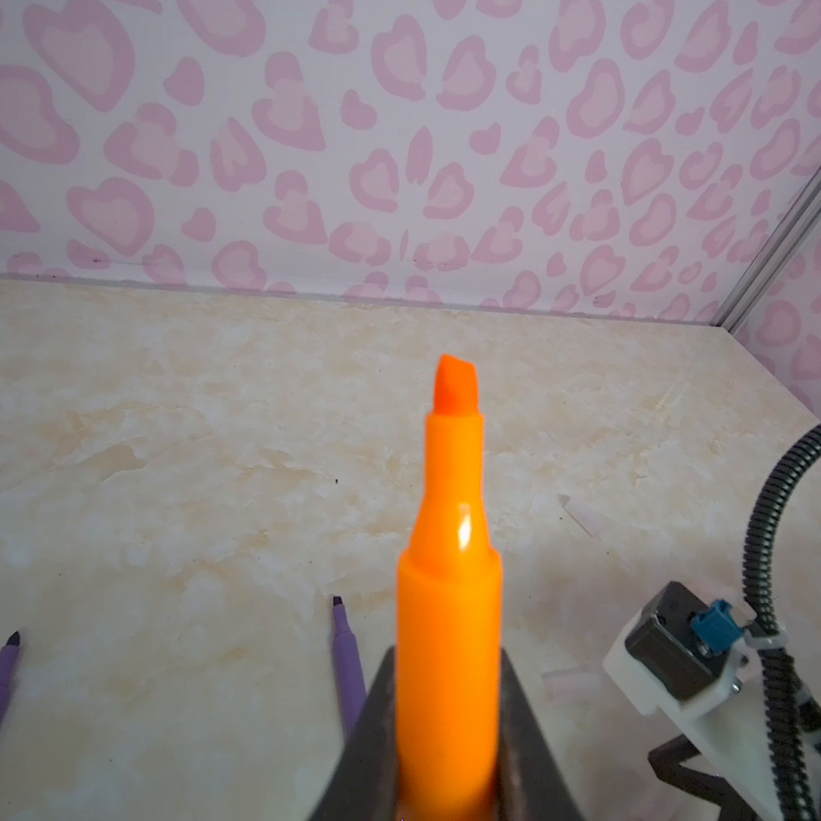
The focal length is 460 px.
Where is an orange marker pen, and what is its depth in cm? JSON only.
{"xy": [429, 720], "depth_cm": 6.0}
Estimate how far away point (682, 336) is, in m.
0.725
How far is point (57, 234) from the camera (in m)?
0.466
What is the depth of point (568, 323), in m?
0.662
